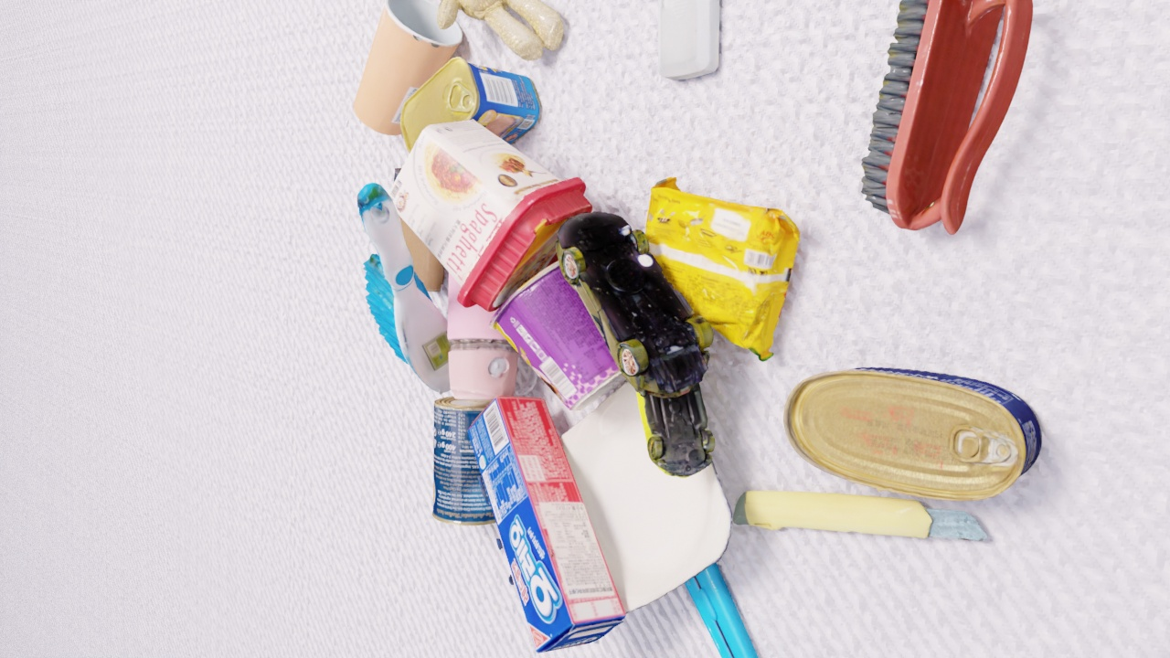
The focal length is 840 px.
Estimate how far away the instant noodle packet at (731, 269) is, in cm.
62.1
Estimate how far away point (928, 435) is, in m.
0.508
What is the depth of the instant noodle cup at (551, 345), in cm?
67.6
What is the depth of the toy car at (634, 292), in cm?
61.0
